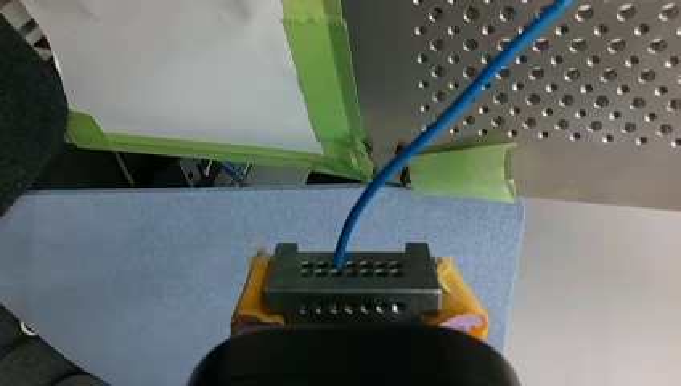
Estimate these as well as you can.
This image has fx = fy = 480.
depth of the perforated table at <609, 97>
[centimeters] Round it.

30

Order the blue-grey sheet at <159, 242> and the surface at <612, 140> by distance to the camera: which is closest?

surface at <612, 140>

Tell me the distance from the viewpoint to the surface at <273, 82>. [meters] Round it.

0.37

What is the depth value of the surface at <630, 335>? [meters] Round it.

0.75

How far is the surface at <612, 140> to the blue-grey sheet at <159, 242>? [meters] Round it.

0.42

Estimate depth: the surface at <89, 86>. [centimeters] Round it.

45

